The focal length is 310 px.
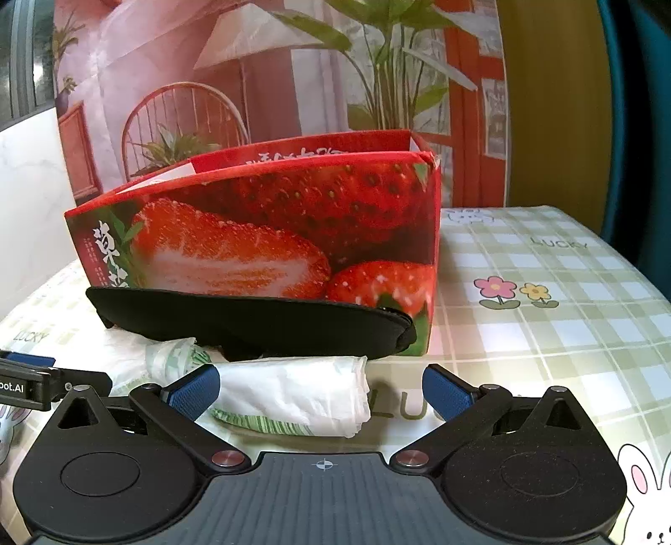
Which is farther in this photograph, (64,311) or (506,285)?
(64,311)

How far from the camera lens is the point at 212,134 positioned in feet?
1.983

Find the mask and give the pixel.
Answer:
(252, 323)

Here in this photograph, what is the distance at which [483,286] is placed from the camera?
26.3 centimetres

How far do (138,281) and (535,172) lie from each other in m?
0.650

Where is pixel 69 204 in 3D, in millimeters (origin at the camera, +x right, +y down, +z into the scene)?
(-941, -328, 853)

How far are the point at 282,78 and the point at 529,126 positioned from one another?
1.579 feet

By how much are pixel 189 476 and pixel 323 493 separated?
2.5cm

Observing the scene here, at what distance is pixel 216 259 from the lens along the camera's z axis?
0.195 m

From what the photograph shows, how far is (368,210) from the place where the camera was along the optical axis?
157 millimetres

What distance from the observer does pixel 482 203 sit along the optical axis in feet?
1.732

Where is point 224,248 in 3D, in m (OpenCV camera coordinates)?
(-0.061, -0.027, 0.190)

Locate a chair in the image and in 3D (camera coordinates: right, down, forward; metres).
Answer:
(189, 126), at (-0.304, -0.382, 0.604)

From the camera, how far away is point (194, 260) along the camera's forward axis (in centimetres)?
20.0

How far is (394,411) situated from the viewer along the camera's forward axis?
0.168m

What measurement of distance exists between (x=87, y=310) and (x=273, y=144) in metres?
0.323

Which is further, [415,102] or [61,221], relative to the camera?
[61,221]

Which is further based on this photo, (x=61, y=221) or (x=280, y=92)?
(x=61, y=221)

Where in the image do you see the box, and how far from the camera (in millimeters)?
[273,235], 177 millimeters

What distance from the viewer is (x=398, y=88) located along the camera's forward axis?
1.523ft
